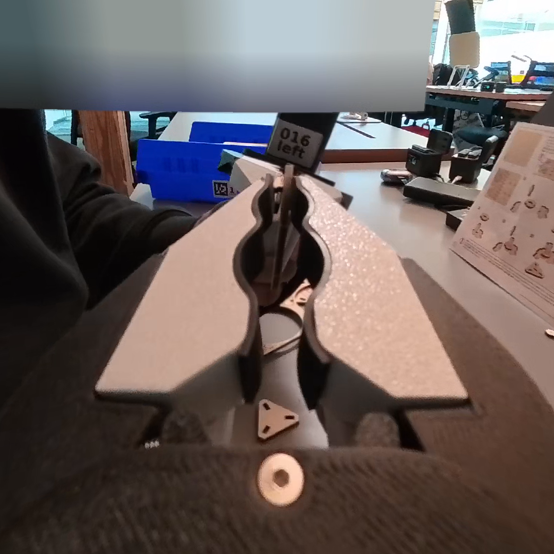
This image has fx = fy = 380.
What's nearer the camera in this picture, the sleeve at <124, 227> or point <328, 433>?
point <328, 433>
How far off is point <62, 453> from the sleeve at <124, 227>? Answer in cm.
about 33.1 cm
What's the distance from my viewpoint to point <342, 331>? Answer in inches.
about 3.1 in
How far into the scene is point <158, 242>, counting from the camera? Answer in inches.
about 13.5 in
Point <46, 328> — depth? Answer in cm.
about 26.1 cm
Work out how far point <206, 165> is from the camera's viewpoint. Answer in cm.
about 57.5 cm
